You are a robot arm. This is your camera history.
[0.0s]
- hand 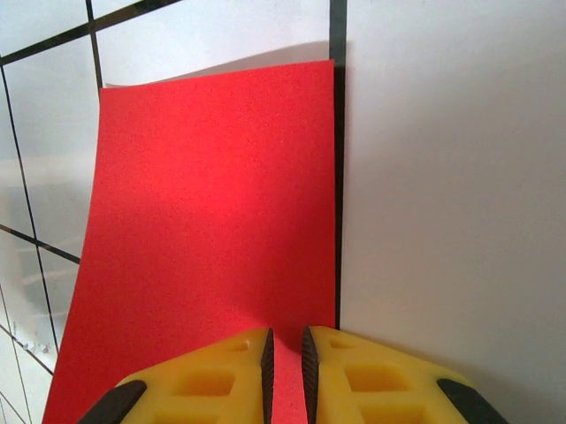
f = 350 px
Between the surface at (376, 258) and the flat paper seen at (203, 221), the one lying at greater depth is the flat paper seen at (203, 221).
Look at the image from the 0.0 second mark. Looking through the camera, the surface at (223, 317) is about 0.110m away.
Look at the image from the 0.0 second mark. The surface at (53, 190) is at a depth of 0.176m.
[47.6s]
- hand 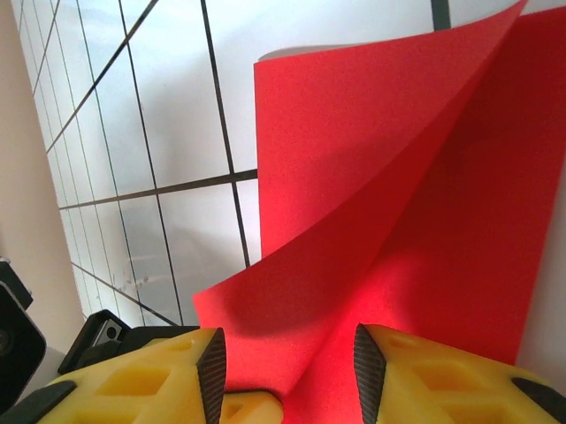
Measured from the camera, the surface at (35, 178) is 0.636m away.
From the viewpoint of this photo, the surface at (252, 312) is 0.115m away.
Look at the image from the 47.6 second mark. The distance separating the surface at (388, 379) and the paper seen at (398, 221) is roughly 0.045m.
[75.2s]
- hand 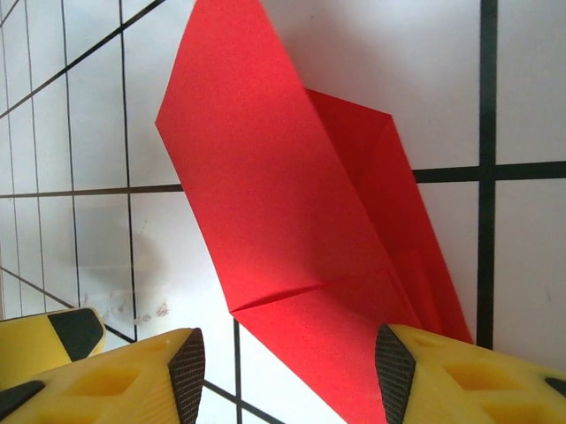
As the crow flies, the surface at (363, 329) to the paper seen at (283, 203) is 0.048m.
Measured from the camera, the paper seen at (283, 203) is 0.121m away.
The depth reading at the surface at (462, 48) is 0.091m.
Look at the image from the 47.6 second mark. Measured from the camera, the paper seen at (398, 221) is 0.097m away.
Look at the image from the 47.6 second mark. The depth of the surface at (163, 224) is 0.241m.
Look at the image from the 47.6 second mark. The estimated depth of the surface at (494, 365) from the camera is 0.067m.
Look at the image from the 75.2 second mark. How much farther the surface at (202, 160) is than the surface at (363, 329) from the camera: 0.042m.
